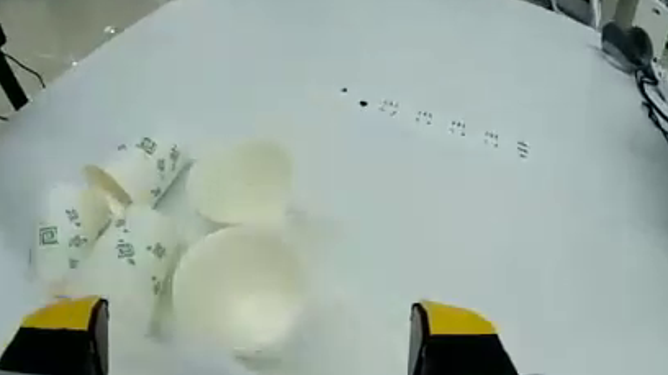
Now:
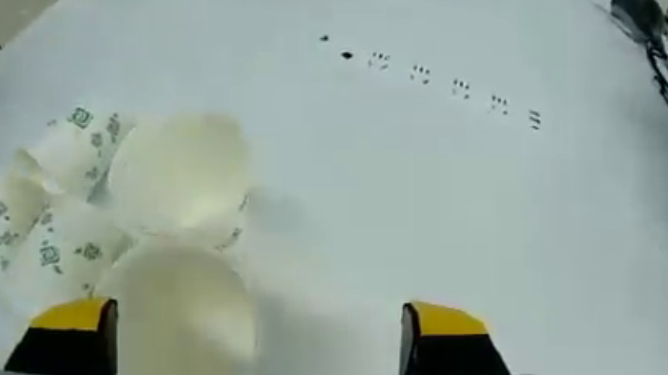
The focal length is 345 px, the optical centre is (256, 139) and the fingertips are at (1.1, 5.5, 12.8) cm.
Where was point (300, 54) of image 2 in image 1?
[323, 102]
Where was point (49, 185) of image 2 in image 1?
[122, 197]
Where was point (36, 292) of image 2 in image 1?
[110, 282]
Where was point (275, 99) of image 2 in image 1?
[304, 138]
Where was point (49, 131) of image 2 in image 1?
[119, 154]
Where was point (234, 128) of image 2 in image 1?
[280, 151]
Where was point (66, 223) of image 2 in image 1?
[138, 226]
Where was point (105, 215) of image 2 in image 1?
[171, 221]
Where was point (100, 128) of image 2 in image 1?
[164, 156]
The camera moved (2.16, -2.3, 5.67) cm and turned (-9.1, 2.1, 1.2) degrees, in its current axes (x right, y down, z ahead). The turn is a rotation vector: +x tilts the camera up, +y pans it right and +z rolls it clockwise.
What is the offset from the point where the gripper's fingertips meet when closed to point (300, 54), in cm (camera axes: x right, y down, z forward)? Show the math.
In image 1: (323, 102)
Lens distortion: too large to triangulate
Estimated depth: about 32.7 cm
Right of the camera: about 4.2 cm
Down from the camera: about -8.3 cm
Offset = (right, down, depth) - fingertips = (4.2, -8.3, 32.7) - (1.1, 5.5, 12.8) = (3.1, -13.8, 19.9) cm
Between the fingers? no
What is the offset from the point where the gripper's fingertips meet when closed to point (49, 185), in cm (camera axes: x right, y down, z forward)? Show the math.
In image 1: (122, 197)
Lens distortion: too large to triangulate
Estimated depth: about 20.0 cm
Right of the camera: about -13.9 cm
Down from the camera: about 3.1 cm
Offset = (right, down, depth) - fingertips = (-13.9, 3.1, 20.0) - (1.1, 5.5, 12.8) = (-15.0, -2.4, 7.2) cm
Between the fingers? no
